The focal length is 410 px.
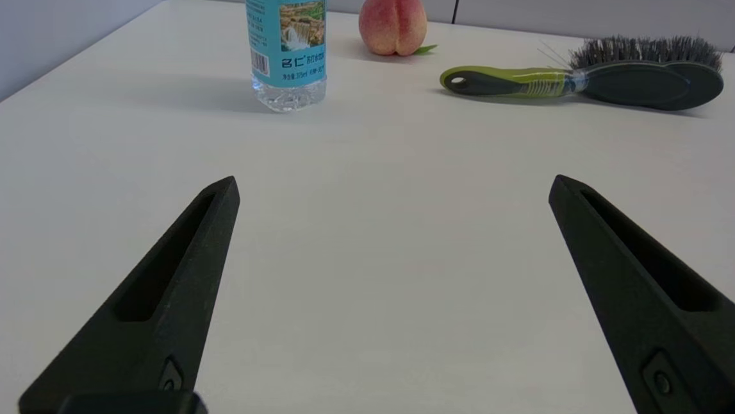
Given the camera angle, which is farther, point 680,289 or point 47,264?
point 47,264

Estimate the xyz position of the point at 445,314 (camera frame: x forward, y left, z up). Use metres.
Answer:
(0.214, -0.040, -0.056)

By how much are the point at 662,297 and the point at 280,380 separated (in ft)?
0.499

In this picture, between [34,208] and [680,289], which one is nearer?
[680,289]

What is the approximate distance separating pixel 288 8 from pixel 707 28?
0.613 m

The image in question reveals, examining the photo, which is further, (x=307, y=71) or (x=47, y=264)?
(x=307, y=71)

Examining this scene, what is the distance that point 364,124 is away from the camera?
0.353 m

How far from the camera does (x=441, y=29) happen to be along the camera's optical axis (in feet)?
1.864

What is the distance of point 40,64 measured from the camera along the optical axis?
377 millimetres

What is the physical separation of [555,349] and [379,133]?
0.210 meters

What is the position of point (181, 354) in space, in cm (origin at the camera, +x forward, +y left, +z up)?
(7.8, 3.5, -2.8)

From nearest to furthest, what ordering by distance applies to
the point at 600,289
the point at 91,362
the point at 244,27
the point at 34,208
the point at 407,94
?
the point at 91,362
the point at 600,289
the point at 34,208
the point at 407,94
the point at 244,27

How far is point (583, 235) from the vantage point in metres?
0.105

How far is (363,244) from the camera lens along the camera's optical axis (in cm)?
24.7

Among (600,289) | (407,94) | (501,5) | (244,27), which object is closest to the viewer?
(600,289)

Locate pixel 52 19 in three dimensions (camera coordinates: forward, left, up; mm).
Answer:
(387, 296, 176)

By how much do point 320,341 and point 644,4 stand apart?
645 mm

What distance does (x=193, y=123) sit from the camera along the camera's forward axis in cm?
33.4

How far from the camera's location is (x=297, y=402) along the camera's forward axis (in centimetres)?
17.4

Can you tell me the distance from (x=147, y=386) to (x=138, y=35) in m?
0.508

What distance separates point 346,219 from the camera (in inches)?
10.30

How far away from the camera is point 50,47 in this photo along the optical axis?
38.8cm

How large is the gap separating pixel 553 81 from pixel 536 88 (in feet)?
0.060
